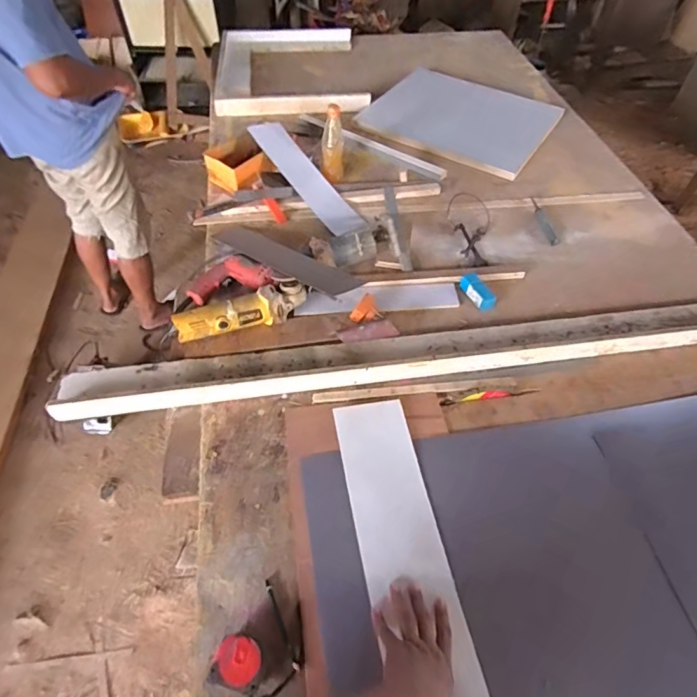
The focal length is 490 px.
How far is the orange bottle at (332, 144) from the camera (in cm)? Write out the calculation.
Edge pixels: (331, 103), (333, 184)
Real size parallel to the image plane ~ 21.0 cm
Size in pixels = sqrt((333 - 331)**2 + (184 - 103)**2) = 81 px
Depth = focal length * real size / size in pixels = 490 * 21.0 / 81 = 127.0 cm
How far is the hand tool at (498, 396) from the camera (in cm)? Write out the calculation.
Edge pixels: (461, 398), (537, 390)
Real size parallel to the image plane ~ 14.7 cm
Size in pixels = sqrt((537 - 461)**2 + (398 - 390)**2) = 76 px
Depth = focal length * real size / size in pixels = 490 * 14.7 / 76 = 94.8 cm
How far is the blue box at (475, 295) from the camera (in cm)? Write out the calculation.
Edge pixels: (463, 275), (492, 309)
Real size parallel to the image plane ~ 9.7 cm
Size in pixels = sqrt((492 - 463)**2 + (309 - 275)**2) = 45 px
Depth = focal length * real size / size in pixels = 490 * 9.7 / 45 = 105.6 cm
